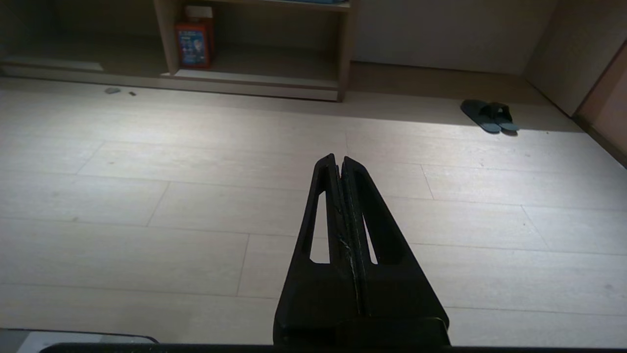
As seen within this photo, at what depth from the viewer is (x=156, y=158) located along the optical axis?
113.6cm

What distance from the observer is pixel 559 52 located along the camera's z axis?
1.692 metres

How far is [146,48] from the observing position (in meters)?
1.667

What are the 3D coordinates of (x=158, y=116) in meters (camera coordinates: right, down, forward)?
(-0.667, -0.258, 1.339)

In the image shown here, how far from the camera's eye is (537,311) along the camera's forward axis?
80.3 cm

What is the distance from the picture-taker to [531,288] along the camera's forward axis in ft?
2.801

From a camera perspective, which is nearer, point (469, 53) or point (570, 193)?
point (570, 193)

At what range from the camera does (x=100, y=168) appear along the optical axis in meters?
1.073

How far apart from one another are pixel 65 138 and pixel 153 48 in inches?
28.89

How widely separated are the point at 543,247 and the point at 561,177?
0.440m

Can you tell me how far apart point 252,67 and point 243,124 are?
420mm

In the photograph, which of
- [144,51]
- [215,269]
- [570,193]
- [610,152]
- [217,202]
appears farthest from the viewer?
[144,51]

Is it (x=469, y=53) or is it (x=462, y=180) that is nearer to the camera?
(x=462, y=180)

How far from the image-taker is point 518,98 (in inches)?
67.95

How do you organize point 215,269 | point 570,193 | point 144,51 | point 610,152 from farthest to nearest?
point 144,51
point 610,152
point 570,193
point 215,269

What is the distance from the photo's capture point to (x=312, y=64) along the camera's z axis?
1.680m

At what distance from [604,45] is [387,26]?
101.7 cm

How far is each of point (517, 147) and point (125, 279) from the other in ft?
5.011

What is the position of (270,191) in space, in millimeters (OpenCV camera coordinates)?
(-151, 49, 1058)

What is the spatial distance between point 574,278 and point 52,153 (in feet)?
5.646

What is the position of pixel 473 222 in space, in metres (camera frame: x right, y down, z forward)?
(0.510, 0.148, 1.025)

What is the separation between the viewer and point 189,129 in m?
1.284

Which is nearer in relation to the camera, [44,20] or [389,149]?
[389,149]
